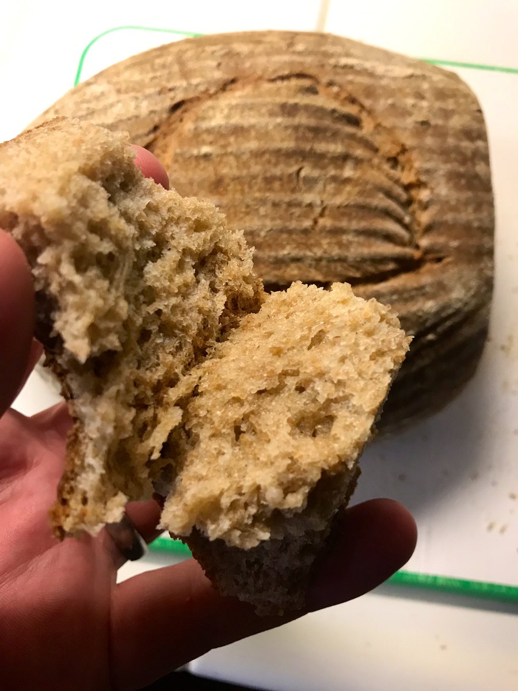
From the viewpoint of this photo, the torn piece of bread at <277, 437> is 23cm away.
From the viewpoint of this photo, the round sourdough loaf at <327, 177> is 34cm away.
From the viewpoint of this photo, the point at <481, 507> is 39cm away.
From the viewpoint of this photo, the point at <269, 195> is 33cm away.
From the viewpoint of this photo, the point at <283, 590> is 26cm away.
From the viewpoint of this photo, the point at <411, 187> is 35cm away.
